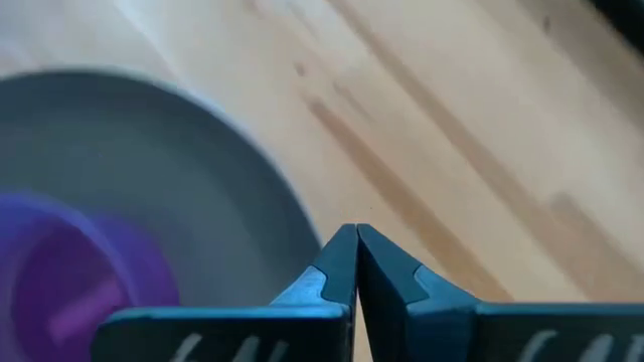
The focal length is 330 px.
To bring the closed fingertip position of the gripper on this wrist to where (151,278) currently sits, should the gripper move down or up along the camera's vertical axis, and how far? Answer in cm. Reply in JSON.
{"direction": "down", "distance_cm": 3.3}

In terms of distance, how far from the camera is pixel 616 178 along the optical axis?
163 millimetres

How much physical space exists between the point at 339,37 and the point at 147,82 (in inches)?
4.16

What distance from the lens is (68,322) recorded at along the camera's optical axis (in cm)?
17.6

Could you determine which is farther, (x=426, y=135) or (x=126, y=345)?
(x=426, y=135)

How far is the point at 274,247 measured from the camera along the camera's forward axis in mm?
171

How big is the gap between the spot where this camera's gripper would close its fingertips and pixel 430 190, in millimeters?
74

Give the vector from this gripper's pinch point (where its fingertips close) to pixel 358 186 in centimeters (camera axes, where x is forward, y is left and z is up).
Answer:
(6.1, -0.6, 1.6)

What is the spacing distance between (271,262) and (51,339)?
12.8cm

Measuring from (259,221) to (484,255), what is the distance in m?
0.117

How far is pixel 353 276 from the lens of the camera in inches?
2.79

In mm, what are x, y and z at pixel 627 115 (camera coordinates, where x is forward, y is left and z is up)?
(164, -152, 34)

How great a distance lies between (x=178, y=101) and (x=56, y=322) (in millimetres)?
137

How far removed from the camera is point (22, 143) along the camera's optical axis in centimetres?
17.9

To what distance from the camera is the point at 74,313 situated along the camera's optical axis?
176 mm

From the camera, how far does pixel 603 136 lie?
0.164 m

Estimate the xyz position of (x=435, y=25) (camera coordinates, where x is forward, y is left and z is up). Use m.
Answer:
(0.171, -0.057, 0.082)

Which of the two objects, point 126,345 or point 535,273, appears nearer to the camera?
point 126,345

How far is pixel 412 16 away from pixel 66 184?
0.683 ft

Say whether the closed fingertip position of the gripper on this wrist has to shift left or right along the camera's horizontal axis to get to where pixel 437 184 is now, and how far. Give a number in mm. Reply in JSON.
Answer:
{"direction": "right", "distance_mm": 46}

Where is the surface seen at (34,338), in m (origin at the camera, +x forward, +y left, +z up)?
(0.176, 0.158, -0.085)

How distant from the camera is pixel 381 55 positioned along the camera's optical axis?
0.172 meters

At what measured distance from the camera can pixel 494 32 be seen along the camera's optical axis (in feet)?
0.554

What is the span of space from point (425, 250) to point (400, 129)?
6.4cm

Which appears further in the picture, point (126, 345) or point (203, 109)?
point (203, 109)
